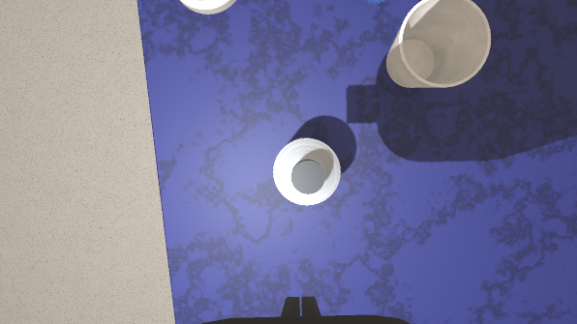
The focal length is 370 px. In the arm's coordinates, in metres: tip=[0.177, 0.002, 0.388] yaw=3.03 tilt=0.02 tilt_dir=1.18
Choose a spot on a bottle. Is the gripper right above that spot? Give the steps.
Bottle: at (306, 171)
Where the gripper would land: (299, 191)
Offset right in the picture: about 0.006 m
Offset up in the picture: about 0.041 m
Picture right, in the arm's axes = (cos(yaw), sin(yaw)) = (cos(3.03), sin(3.03)) = (-0.994, 0.111)
Picture up, in the arm's axes = (-sin(yaw), cos(yaw)) = (-0.111, -0.994)
Move = offset right * picture right + offset up * picture up = 0.006 * (-0.994, 0.111) + 0.041 * (-0.111, -0.994) = (-0.011, -0.040) m
New position = tip + move = (0.177, 0.002) + (-0.011, -0.040) = (0.166, -0.038) m
Distance to move = sqrt((-0.011)^2 + (-0.040)^2) = 0.041 m
Lined up (within 0.02 m)? 0.041 >= 0.02, so no
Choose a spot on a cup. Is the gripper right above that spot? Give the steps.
Cup: at (440, 44)
Where the gripper would land: (299, 191)
Offset right in the picture: about 0.169 m
Offset up in the picture: about 0.177 m
Picture right, in the arm's axes = (cos(yaw), sin(yaw)) = (cos(3.03), sin(3.03)) = (-0.994, 0.111)
Picture up, in the arm's axes = (-sin(yaw), cos(yaw)) = (-0.111, -0.994)
Move = offset right * picture right + offset up * picture up = 0.169 * (-0.994, 0.111) + 0.177 * (-0.111, -0.994) = (-0.188, -0.157) m
New position = tip + move = (0.177, 0.002) + (-0.188, -0.157) = (-0.011, -0.155) m
Distance to move = sqrt((-0.188)^2 + (-0.157)^2) = 0.245 m
Lined up (within 0.02 m)? 0.245 >= 0.02, so no
